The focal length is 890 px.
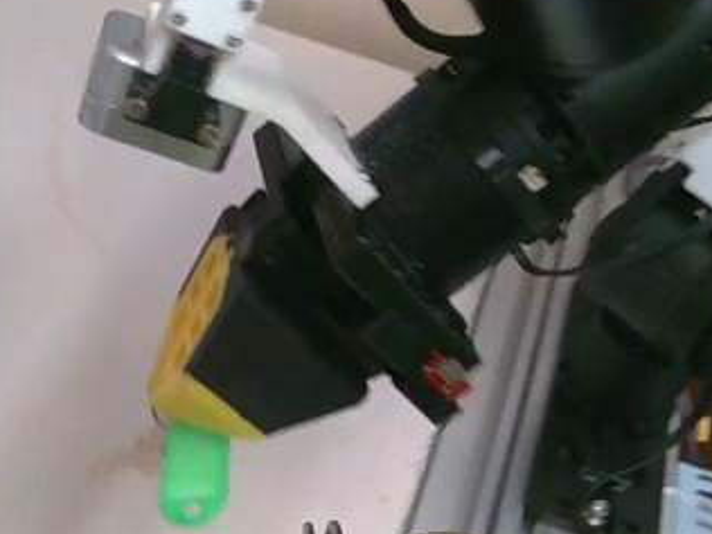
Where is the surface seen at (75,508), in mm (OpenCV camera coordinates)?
(-135, 116, 411)

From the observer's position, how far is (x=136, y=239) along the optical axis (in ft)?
1.806

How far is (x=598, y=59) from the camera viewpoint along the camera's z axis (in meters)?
0.202

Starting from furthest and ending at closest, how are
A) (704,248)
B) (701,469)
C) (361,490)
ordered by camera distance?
(701,469) → (361,490) → (704,248)

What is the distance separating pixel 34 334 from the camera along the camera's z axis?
0.482 meters

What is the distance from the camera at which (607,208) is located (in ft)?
2.060

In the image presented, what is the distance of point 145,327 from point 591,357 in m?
0.248

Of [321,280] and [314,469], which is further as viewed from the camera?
[314,469]

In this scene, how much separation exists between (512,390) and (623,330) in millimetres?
92

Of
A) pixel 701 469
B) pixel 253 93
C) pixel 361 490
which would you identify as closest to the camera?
pixel 253 93

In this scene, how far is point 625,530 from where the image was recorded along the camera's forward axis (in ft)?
1.498

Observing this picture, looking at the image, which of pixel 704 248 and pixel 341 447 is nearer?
pixel 704 248

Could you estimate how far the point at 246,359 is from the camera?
25.5 cm

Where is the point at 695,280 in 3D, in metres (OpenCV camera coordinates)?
(0.152, 0.007, 0.408)

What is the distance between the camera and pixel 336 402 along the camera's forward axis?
0.267 metres

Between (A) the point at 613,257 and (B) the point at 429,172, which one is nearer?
(B) the point at 429,172

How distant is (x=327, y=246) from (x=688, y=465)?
14.12 inches

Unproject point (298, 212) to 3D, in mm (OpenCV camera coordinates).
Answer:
(-17, -15, 252)

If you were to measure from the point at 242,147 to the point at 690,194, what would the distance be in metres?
0.325

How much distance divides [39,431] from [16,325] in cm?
7.4

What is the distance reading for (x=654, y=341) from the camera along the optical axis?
1.421 feet

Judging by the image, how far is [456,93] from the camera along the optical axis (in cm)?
24.6
